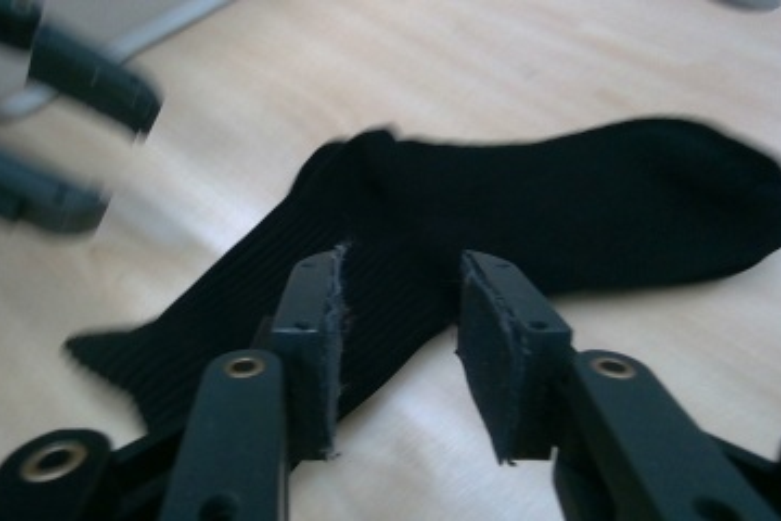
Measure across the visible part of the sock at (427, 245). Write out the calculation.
Physical size ≈ 27.2 cm
Edge pixels: (89, 368), (727, 137)
Size in pixels = √((727 − 89)² + (368 − 137)²) = 679 px
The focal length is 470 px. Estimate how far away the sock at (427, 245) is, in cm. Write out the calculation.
Depth = focal length × physical size ÷ size in pixels = 470 × 27.2 ÷ 679 = 18.8 cm
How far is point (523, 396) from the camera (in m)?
0.07
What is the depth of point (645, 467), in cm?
5.0
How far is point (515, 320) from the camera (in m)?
0.07
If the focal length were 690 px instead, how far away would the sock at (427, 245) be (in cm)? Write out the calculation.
Depth = focal length × physical size ÷ size in pixels = 690 × 27.2 ÷ 679 = 27.6 cm
